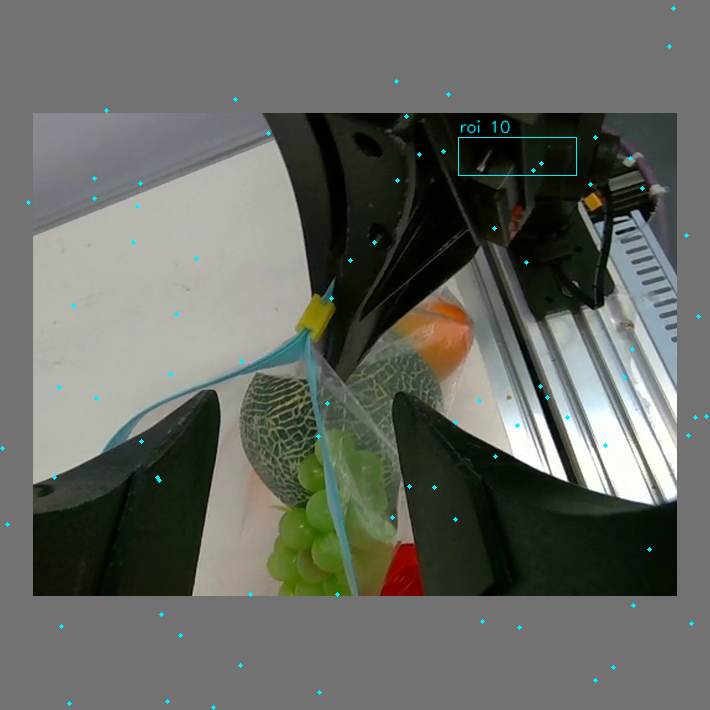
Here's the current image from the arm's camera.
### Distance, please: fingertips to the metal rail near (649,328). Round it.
0.38 m

